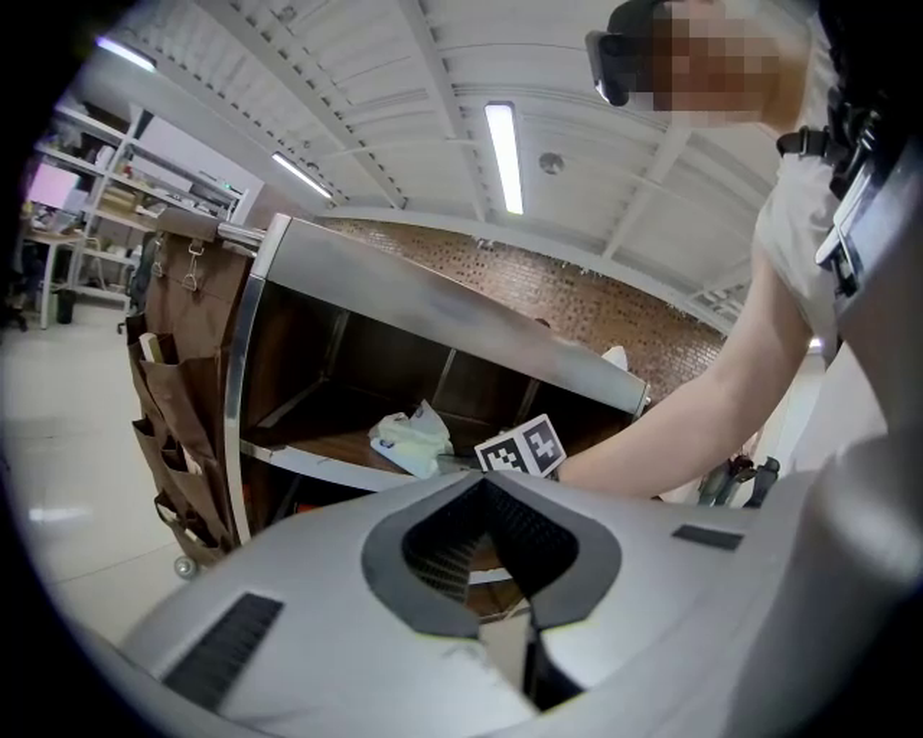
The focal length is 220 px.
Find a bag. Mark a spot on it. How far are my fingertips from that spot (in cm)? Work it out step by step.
Where the fingertips would meet: pixel (484, 467), depth ≈ 11.0 cm
Bag: pixel (408, 438), depth ≈ 37.3 cm
Ahead = object depth - fingertip depth = 37.3 - 11.0 = 26.3 cm
Right of the fingertips ≈ -11.6 cm
Down from the fingertips ≈ 7.5 cm
Total distance = √(ahead² + right² + down²) = √(26.3² + (-11.6)² + 7.5²) = 29.7 cm
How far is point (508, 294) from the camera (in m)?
2.44
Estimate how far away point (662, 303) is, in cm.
201.1
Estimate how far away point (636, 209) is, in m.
1.34
